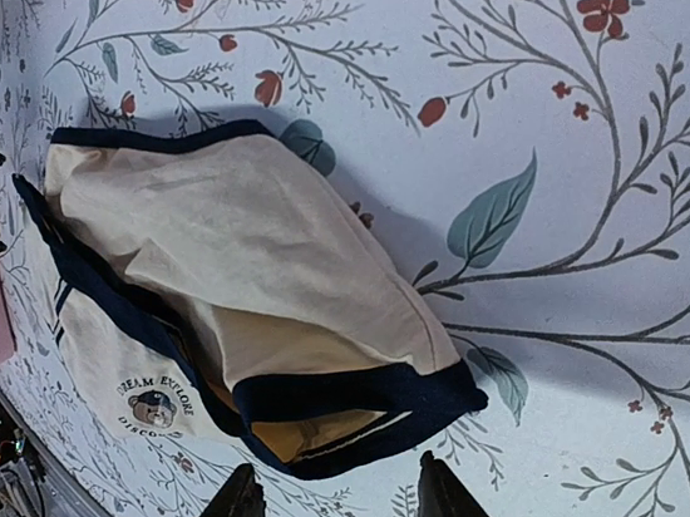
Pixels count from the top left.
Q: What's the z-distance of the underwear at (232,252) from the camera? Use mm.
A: Looks like 115 mm.
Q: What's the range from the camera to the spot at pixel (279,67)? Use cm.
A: 12.0 cm from the camera.
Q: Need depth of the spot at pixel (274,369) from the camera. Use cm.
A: Depth: 12.3 cm.
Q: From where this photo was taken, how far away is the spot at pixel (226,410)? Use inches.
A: About 5.7 in from the camera.
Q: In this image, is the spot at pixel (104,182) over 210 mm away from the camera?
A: no
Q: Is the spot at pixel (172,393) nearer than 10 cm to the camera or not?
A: no
